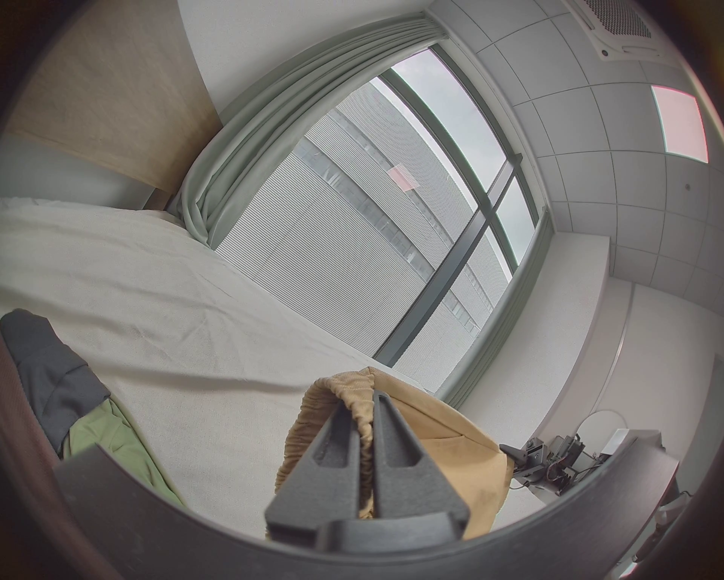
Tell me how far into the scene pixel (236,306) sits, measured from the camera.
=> 537 mm
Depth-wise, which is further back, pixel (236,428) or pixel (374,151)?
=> pixel (374,151)
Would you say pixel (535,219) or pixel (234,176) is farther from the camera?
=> pixel (535,219)
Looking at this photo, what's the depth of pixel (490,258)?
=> 1644 mm
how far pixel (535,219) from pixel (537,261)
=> 648 mm
